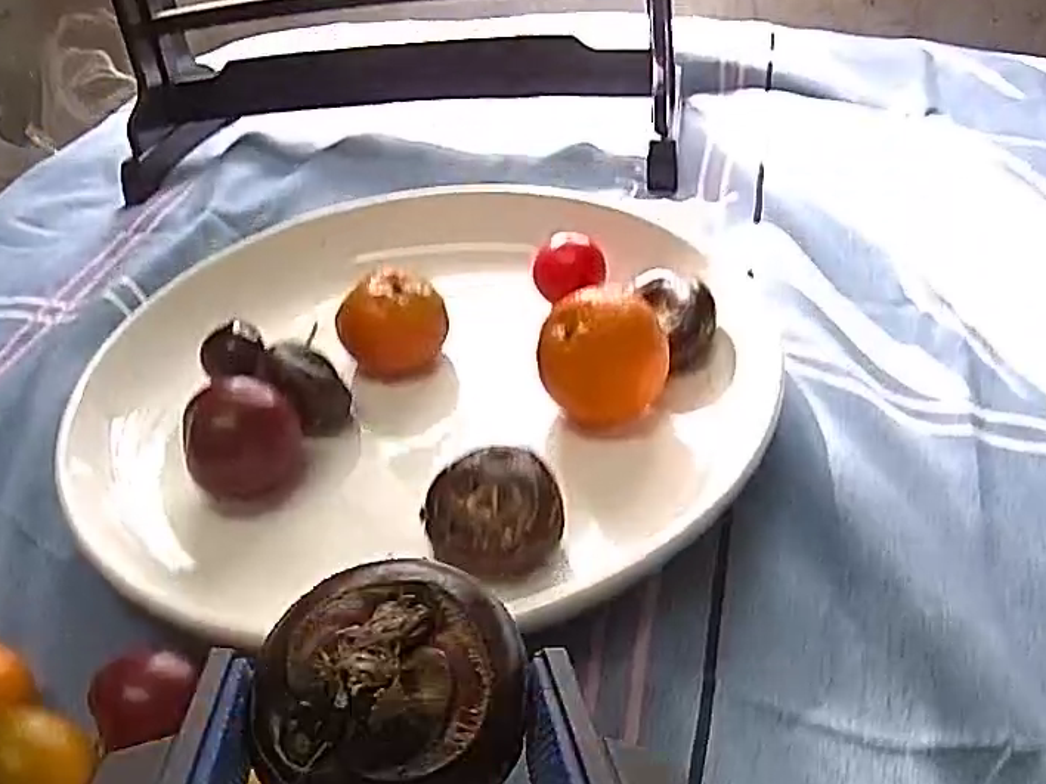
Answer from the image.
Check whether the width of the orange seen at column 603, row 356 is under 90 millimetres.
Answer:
Yes.
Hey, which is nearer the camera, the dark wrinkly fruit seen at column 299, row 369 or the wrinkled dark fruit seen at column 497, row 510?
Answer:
wrinkled dark fruit
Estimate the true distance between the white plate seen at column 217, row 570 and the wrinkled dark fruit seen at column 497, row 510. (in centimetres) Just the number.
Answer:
9.5
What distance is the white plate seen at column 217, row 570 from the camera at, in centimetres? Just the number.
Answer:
29.1
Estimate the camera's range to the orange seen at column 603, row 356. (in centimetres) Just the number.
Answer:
28.8
